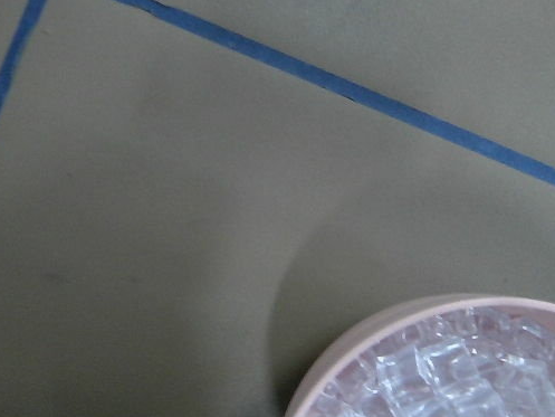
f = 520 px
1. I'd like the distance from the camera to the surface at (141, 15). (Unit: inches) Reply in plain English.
The surface at (141, 15) is at a depth of 11.7 inches.
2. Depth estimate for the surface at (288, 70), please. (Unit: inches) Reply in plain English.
The distance between the lens and the surface at (288, 70) is 12.0 inches.
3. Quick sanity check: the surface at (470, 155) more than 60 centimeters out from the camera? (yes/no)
no
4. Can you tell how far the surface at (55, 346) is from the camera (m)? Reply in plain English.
The surface at (55, 346) is at a depth of 0.311 meters.
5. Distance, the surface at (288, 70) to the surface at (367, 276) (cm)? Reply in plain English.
The distance separating the surface at (288, 70) and the surface at (367, 276) is roughly 13.4 centimeters.
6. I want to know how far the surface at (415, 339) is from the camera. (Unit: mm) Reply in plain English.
Relative to the camera, the surface at (415, 339) sits at a depth of 282 millimeters.
